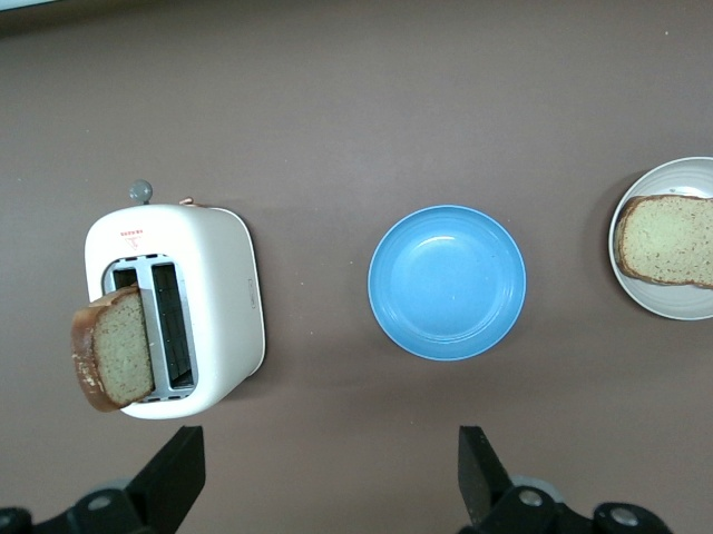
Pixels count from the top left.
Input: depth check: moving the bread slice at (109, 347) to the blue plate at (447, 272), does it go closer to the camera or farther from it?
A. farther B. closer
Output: A
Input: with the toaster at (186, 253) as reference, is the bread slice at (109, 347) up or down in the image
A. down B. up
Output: A
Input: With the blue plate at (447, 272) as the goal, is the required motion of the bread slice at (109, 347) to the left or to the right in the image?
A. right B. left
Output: A
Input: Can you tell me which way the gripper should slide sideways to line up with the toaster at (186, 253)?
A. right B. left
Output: B
